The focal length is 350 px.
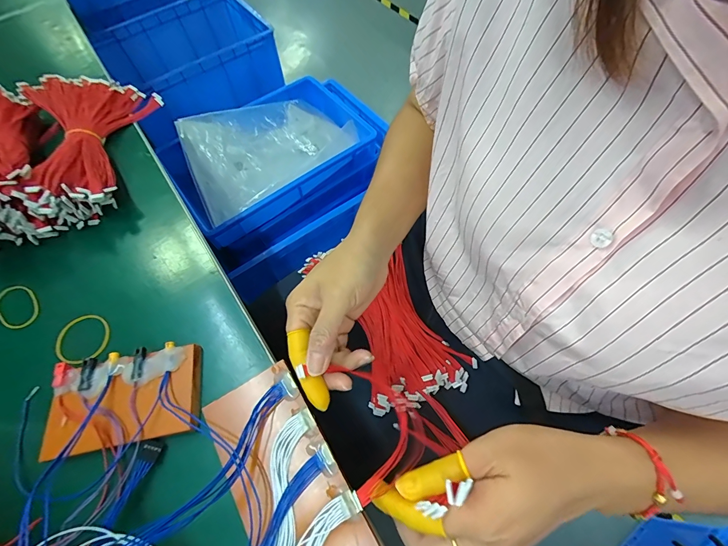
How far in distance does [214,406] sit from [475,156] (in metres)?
0.287

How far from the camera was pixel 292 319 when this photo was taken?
0.295m

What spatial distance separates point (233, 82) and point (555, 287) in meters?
1.179

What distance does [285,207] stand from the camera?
2.469ft

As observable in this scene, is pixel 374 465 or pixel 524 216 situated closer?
pixel 524 216

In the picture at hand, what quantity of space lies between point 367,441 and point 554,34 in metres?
0.388

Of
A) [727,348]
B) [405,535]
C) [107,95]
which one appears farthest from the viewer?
[107,95]

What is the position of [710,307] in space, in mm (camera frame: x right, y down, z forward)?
(186, 18, 185)

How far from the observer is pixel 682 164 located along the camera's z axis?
0.180m

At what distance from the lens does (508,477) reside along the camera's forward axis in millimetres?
214

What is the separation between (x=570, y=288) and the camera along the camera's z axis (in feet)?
0.786

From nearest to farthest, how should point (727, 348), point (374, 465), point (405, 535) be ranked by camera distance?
point (727, 348), point (405, 535), point (374, 465)

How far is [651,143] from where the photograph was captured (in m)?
0.193

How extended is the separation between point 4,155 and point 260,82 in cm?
91.5

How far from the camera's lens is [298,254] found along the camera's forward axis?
76.0cm

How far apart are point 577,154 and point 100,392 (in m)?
0.401

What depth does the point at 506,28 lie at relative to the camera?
0.741 feet

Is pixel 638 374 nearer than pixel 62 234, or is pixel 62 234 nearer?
pixel 638 374

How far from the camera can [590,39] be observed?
19.2 centimetres

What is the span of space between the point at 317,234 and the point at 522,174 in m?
0.543

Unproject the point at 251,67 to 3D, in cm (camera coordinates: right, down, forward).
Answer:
(-35.9, -65.4, 110.2)

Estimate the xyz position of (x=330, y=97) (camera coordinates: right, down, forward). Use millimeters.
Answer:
(-87, -456, 899)

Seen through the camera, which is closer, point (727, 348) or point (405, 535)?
point (727, 348)
